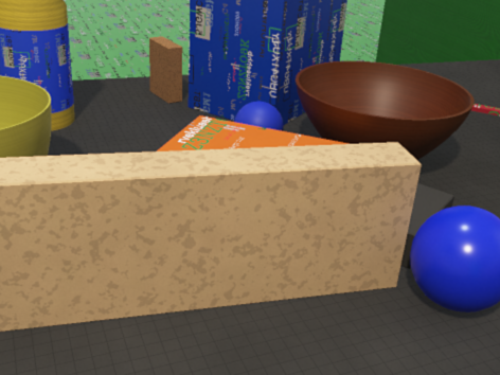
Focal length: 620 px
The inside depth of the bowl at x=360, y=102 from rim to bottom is 0.054 metres.
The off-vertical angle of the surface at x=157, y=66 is 0°.
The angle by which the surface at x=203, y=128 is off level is 0°.
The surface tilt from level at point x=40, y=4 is 61°.
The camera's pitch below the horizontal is 28°.
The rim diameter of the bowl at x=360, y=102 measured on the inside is 0.132 metres.
